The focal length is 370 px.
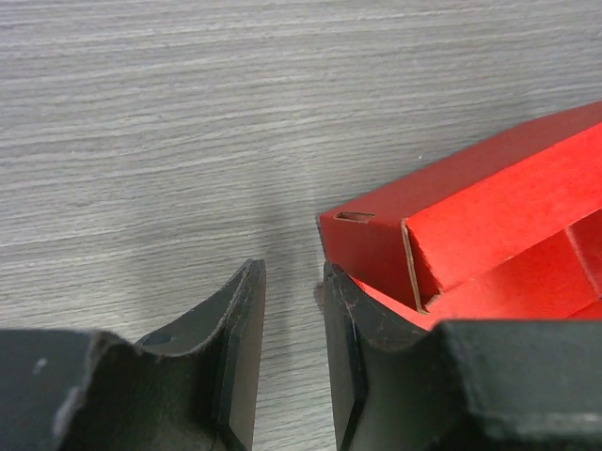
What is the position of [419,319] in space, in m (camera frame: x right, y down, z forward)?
(0.058, 0.046, 0.183)

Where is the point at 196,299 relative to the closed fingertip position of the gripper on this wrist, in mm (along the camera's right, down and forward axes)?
(-46, 15, 21)

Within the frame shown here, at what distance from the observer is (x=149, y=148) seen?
17.5 centimetres

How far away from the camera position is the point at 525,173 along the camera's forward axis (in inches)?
4.22

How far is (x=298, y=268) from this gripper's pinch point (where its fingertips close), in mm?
29

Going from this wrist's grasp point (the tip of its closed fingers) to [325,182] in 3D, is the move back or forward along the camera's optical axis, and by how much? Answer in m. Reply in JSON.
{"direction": "forward", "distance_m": 0.035}

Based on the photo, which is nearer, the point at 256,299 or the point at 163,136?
the point at 256,299

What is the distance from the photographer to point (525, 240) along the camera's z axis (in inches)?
4.07

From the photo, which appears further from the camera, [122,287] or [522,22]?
[522,22]

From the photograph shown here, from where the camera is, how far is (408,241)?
0.337 ft

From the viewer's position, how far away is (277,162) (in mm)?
182

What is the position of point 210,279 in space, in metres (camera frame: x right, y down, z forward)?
(-0.043, 0.024, 0.172)

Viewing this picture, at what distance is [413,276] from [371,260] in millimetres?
25

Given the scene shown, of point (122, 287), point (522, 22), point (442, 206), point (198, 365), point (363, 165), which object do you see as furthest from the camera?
point (522, 22)

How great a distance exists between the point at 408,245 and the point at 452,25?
0.539ft

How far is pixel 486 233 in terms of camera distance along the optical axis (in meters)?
0.103

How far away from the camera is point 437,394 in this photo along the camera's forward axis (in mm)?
39

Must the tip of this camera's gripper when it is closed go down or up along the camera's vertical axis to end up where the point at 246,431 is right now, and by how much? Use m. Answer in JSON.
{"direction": "down", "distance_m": 0.038}

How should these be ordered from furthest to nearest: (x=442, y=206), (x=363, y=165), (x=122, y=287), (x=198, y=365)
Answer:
1. (x=363, y=165)
2. (x=122, y=287)
3. (x=442, y=206)
4. (x=198, y=365)

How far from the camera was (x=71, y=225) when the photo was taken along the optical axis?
16.6 cm

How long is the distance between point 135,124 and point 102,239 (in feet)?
0.184

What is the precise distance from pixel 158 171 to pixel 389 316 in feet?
0.431

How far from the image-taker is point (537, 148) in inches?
4.50

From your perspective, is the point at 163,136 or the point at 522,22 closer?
the point at 163,136

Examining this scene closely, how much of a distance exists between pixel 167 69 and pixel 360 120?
0.099 m

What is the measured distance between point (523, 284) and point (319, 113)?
14.0 centimetres

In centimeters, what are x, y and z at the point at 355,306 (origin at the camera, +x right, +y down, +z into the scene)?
(1.4, 2.1, 9.7)
